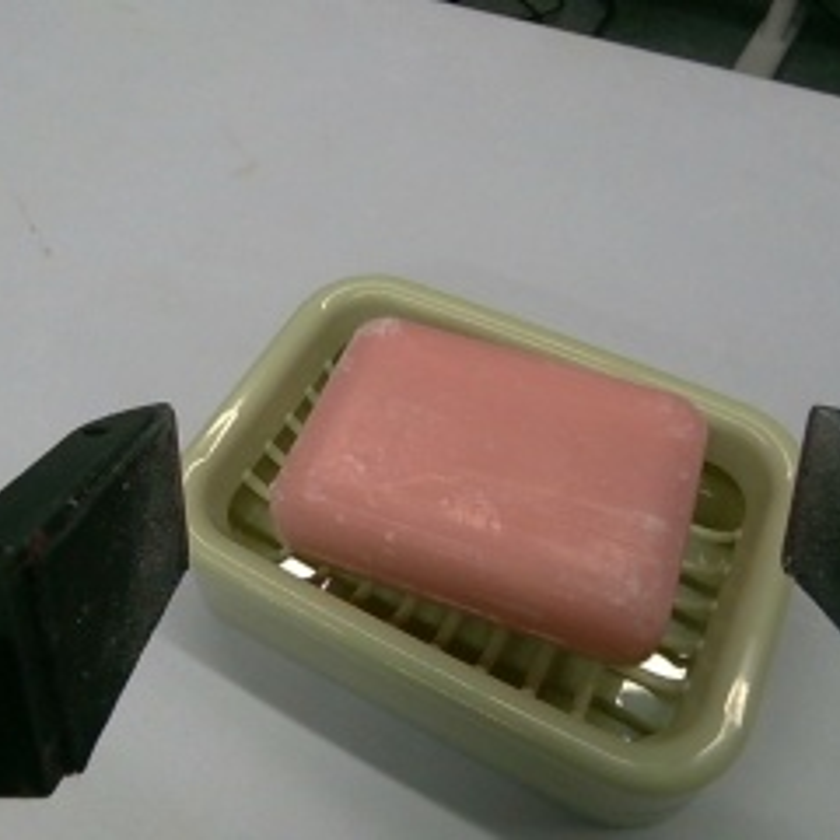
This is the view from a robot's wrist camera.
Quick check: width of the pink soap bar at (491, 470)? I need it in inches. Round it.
About 2in across.
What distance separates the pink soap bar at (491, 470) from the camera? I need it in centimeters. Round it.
Somewhere near 14cm.
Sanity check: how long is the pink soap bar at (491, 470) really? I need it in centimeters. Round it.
It's about 7cm long.
